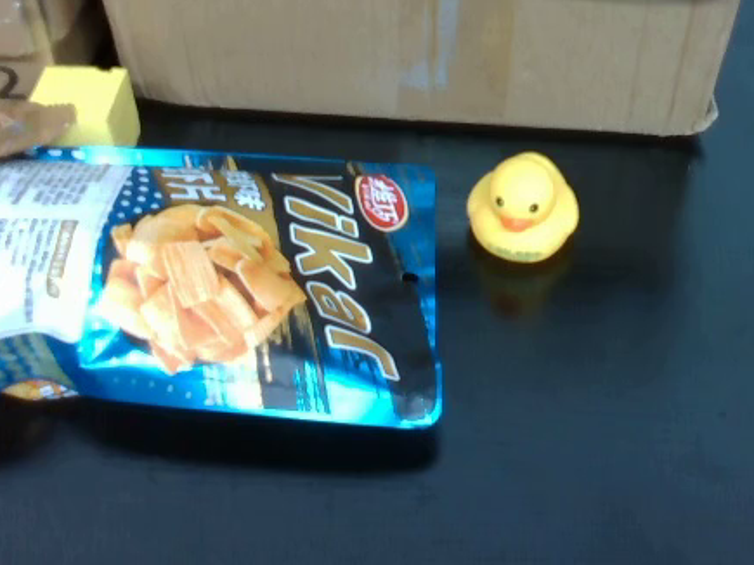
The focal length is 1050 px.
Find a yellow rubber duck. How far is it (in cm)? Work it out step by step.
Position in the image: (524, 210)
Opposite edges: (482, 245), (563, 178)
Apparent size = sqrt((563 - 482)**2 + (245 - 178)**2) = 105 px
Physical size ~ 4.5 cm
Distance from the camera = focal length * physical size / apparent size = 1050 * 4.5 / 105 = 45.0 cm
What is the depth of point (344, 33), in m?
0.470
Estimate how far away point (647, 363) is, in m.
0.418
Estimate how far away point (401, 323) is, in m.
0.397
